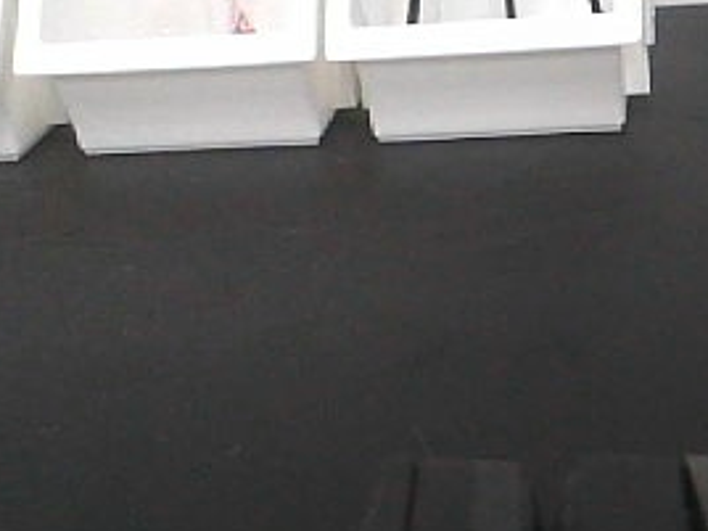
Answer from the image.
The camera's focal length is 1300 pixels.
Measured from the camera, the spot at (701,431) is 42.7 cm away.
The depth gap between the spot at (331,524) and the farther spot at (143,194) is 25.0 cm.
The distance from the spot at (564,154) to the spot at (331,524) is 28.0 cm.
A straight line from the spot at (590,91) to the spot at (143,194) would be 22.7 cm long.
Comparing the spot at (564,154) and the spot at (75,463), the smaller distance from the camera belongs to the spot at (75,463).
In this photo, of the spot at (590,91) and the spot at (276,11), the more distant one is the spot at (276,11).
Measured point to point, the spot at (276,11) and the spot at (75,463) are 40.2 cm apart.
